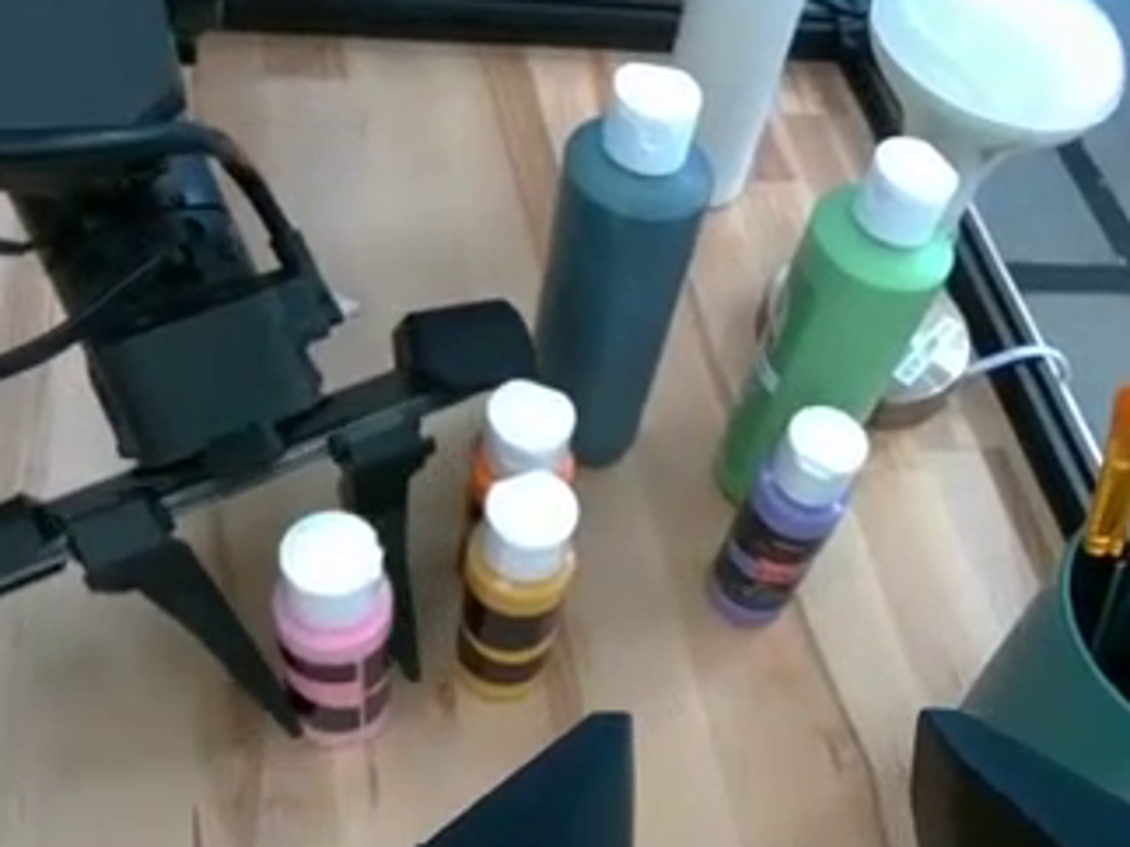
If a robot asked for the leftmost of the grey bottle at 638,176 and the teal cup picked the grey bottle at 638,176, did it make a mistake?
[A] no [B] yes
A

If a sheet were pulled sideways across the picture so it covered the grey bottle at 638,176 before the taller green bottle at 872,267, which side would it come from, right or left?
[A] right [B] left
B

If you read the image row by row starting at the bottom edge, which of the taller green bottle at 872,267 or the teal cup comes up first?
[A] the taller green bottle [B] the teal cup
B

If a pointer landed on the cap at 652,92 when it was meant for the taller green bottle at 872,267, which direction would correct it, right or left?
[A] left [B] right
B

